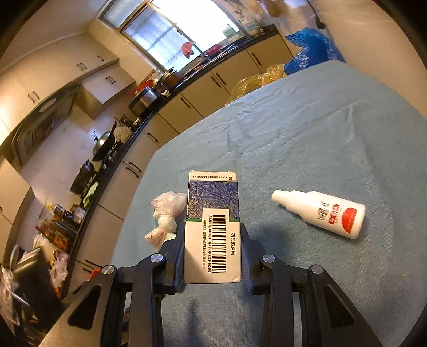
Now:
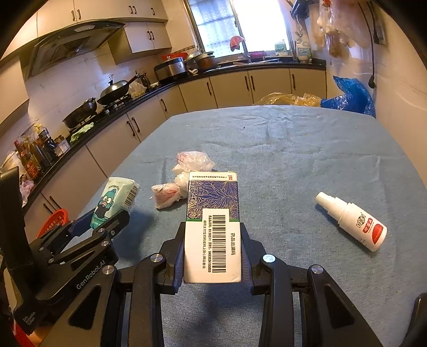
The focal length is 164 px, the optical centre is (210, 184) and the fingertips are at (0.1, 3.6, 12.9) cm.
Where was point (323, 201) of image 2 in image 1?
[279, 200]
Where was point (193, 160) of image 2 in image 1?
[165, 202]
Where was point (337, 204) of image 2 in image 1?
[294, 198]
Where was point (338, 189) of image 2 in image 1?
[304, 173]
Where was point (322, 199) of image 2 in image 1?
[277, 198]
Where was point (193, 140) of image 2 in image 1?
[172, 173]
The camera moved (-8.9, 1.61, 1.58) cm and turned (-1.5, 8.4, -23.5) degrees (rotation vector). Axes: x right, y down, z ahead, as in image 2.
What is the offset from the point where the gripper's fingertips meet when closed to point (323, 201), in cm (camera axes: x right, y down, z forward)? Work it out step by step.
Match in image 1: (279, 200)
Lens distortion: too large to triangulate
Depth ≈ 15.0 cm
Right of the camera ≈ 12.6 cm
Down from the camera ≈ 2.0 cm
From the fingertips = (right, down, depth) − fingertips = (12.6, 2.0, 15.0) − (0.1, 3.6, 12.9) = (12.5, -1.6, 2.1) cm
Between the fingers? no
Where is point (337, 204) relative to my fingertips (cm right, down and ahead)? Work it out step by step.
Match in image 1: (294, 198)
Lens distortion: too large to triangulate
Depth ≈ 13.4 cm
Right of the camera ≈ 13.5 cm
Down from the camera ≈ 2.2 cm
From the fingertips = (right, down, depth) − fingertips = (13.5, 2.2, 13.4) − (0.1, 3.6, 12.9) = (13.4, -1.4, 0.5) cm
Between the fingers? no
